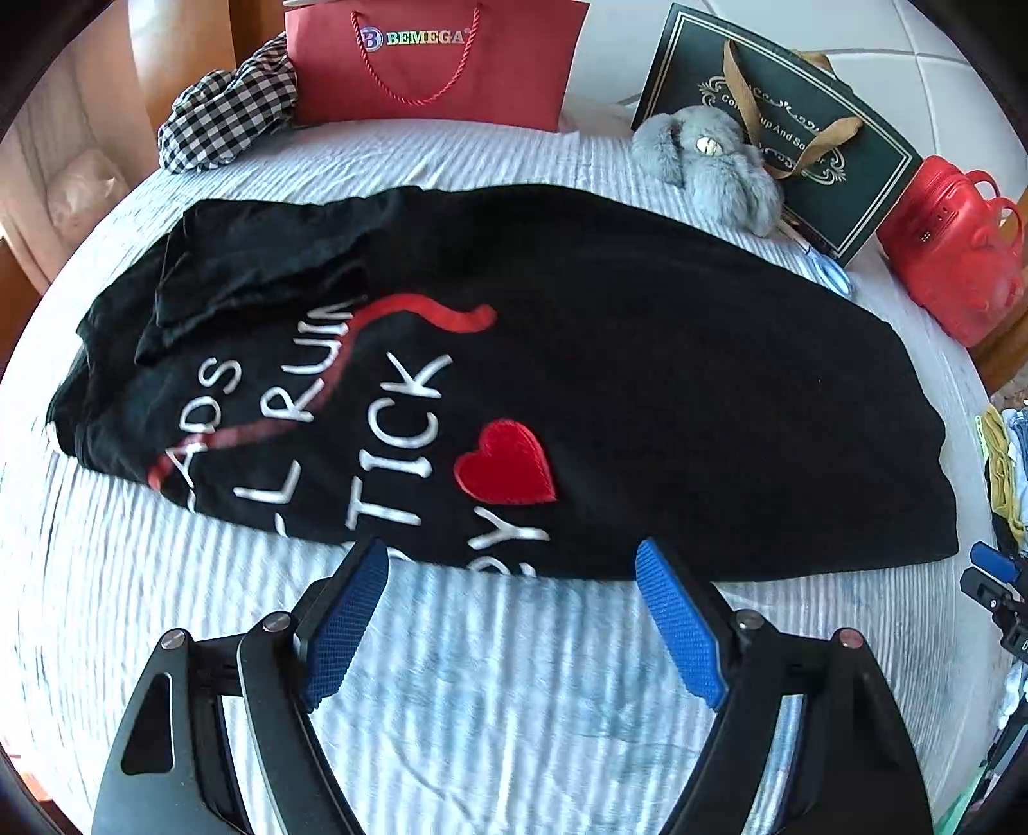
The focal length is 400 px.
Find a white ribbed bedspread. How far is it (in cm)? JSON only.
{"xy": [449, 693], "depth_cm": 11.5}
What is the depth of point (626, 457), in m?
0.150
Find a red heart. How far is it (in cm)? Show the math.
Position in the image: (507, 463)
Opposite edges: (453, 468), (546, 459)
Size in the image = sqrt((546 - 453)**2 + (468 - 459)**2) = 93 px
Physical size ~ 3.5 cm
Depth = focal length * physical size / size in the image = 400 * 3.5 / 93 = 15.1 cm
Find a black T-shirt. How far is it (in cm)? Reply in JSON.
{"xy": [611, 359], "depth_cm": 17.2}
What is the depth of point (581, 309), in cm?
18.2
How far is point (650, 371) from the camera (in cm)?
17.2
